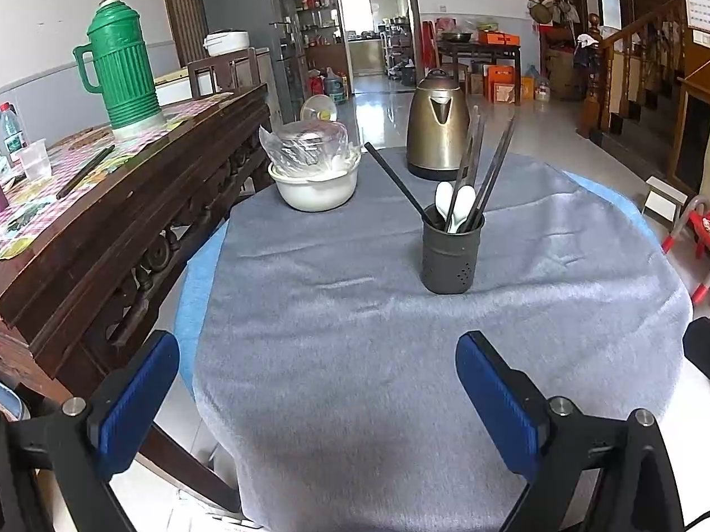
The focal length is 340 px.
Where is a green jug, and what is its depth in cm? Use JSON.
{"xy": [117, 46], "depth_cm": 54.8}
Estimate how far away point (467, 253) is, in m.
0.388
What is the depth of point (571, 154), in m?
2.135
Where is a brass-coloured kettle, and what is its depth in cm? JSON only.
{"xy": [438, 117], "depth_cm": 63.5}
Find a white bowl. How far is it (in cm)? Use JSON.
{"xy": [307, 195], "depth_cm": 63.1}
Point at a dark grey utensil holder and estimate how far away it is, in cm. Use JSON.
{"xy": [447, 255], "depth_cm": 39.3}
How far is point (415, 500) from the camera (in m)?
0.224
